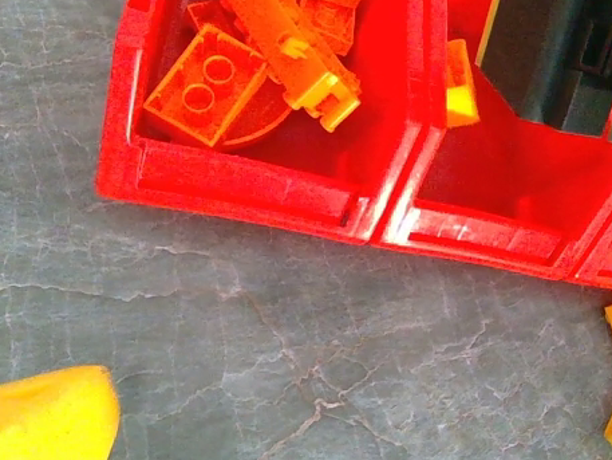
(1) If I poke the right side of the small orange lego at (218, 73), as seen in the image, does it move closer to the orange curved lego at (320, 86)?
Solution: No
(2) Suppose I rotate this shot 90° clockwise to make it portrait. Will the orange curved lego at (320, 86) sit higher or lower in the frame than the small orange lego at (218, 73)?
Solution: Lower
